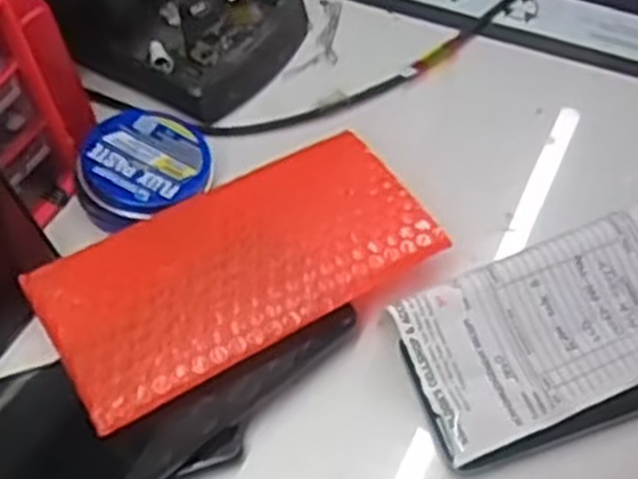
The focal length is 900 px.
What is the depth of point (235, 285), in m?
0.411
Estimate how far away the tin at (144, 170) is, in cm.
45.8
